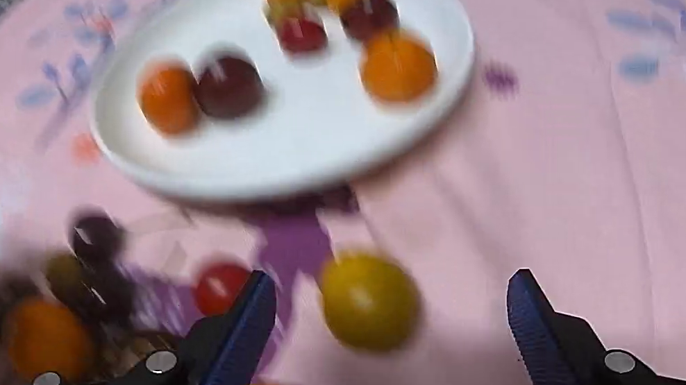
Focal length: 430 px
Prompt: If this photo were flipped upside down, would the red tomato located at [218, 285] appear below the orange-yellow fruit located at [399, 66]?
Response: no

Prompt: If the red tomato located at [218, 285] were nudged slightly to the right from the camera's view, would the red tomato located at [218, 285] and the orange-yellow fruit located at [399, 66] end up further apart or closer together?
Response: closer together

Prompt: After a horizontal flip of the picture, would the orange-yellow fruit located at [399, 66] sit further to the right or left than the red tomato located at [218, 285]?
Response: left

